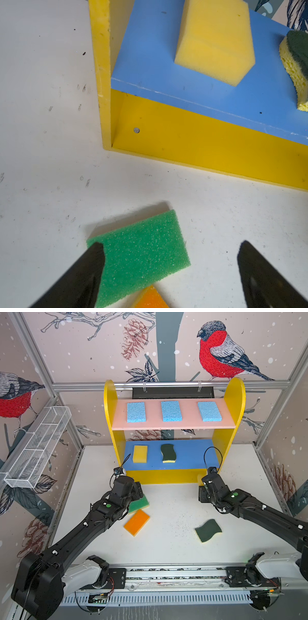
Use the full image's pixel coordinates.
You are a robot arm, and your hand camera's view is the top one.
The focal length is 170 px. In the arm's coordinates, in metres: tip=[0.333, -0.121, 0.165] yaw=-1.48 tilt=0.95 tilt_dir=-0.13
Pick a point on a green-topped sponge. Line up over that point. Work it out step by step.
Green-topped sponge: pixel (143, 256)
Where the gripper would land: (134, 244)
Error right in the image ≈ 0.011 m
Error up in the image ≈ -0.012 m
Image right, in the arm's axes = (cos(yaw), sin(yaw)) = (cos(-1.48), sin(-1.48)) = (0.091, -0.996)
Image up, in the arm's axes = (-sin(yaw), cos(yaw)) = (0.996, 0.091)
Move = error right × image right + error up × image up = 0.011 × (0.091, -0.996) + (-0.012) × (0.996, 0.091) = (-0.011, -0.012) m
New position = tip + move = (0.333, -0.121) + (-0.011, -0.012) = (0.322, -0.133) m
Distance to move = √((-0.011)² + (-0.012)²) = 0.016 m
Lined up to begin with (within 0.02 m)? 0.016 < 0.02, so yes
